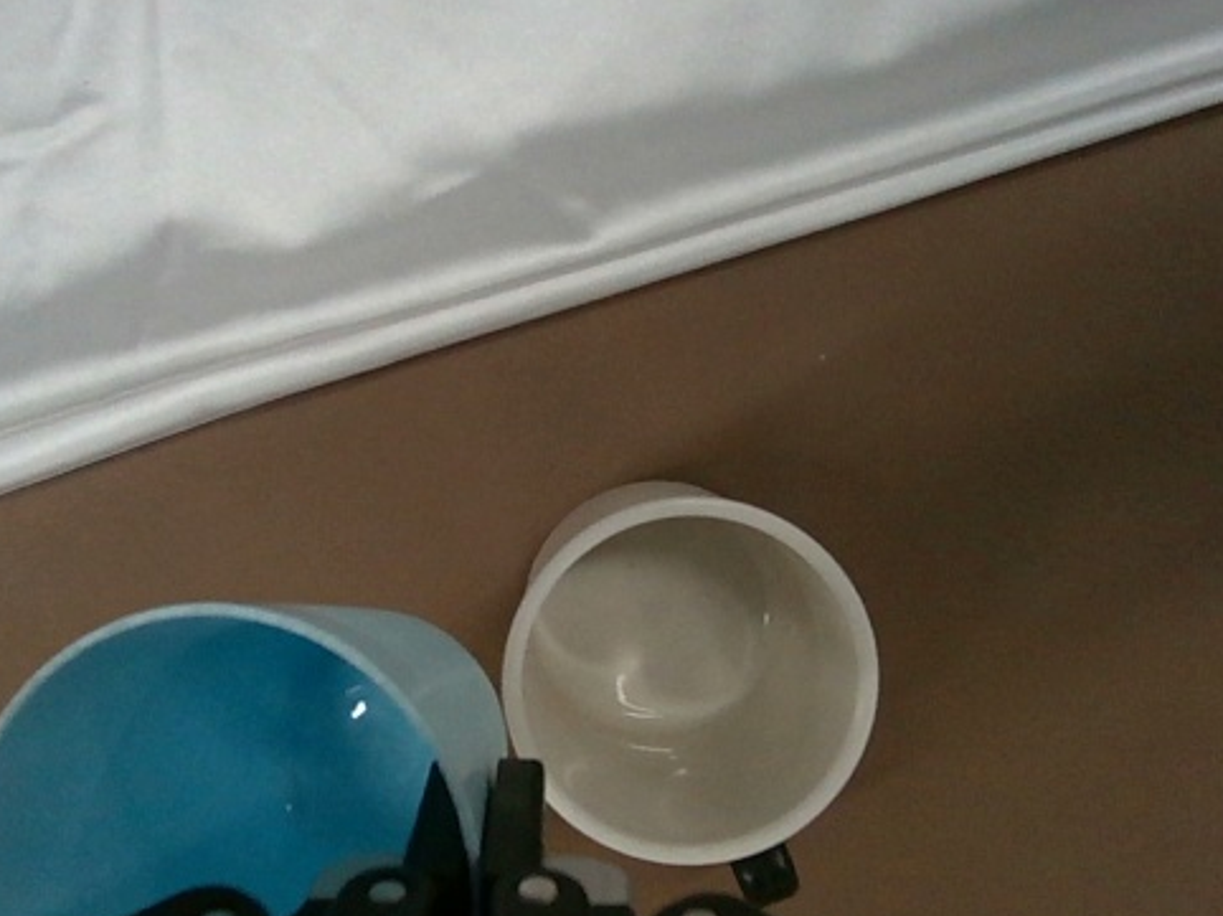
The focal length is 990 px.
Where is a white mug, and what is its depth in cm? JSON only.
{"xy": [693, 676], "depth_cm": 32.4}
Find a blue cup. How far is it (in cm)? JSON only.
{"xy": [199, 792], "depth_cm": 19.2}
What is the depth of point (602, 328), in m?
0.32
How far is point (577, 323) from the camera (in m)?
0.32
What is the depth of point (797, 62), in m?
0.31
